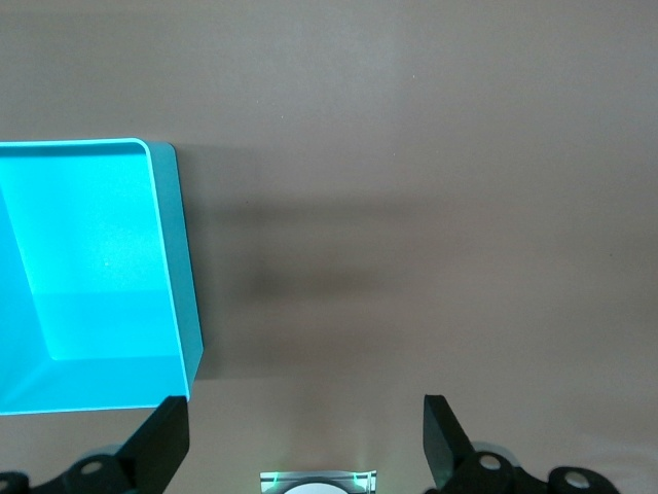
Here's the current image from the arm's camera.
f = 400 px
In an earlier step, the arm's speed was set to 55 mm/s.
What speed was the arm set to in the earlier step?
The arm's speed was set to 55 mm/s.
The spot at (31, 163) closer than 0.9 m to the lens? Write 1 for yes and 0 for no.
1
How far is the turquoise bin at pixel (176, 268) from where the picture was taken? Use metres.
0.476
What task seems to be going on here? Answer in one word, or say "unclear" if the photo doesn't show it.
Unclear
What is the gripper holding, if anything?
The gripper isn't holding anything between its fingers.
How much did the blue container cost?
Can't tell from the photo.
